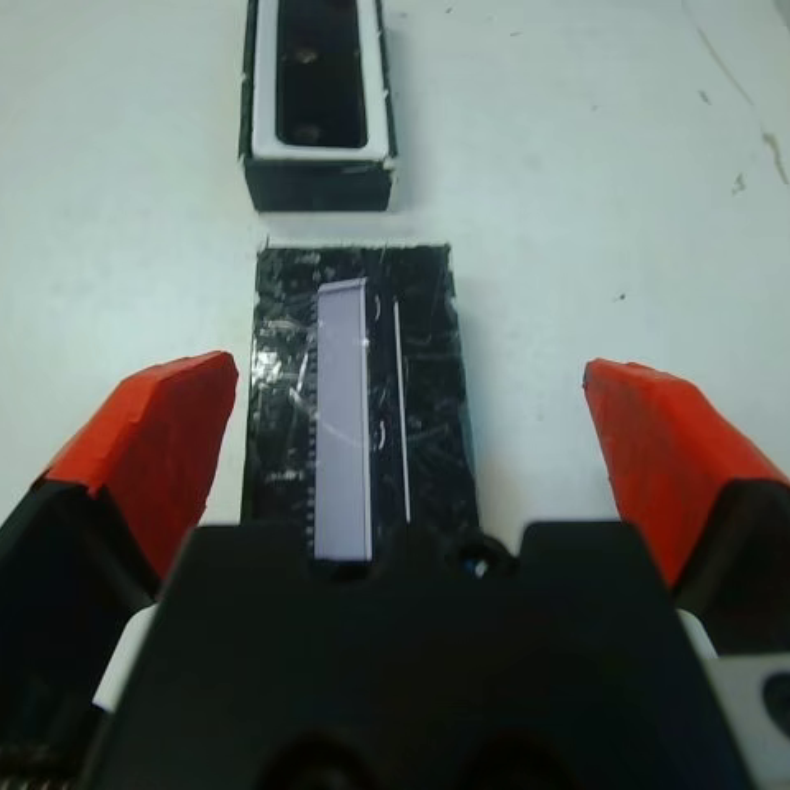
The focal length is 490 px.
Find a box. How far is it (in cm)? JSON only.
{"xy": [316, 155], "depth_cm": 16.1}
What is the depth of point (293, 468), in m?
0.129
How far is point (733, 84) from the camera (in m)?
0.217
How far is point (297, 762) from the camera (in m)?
0.040
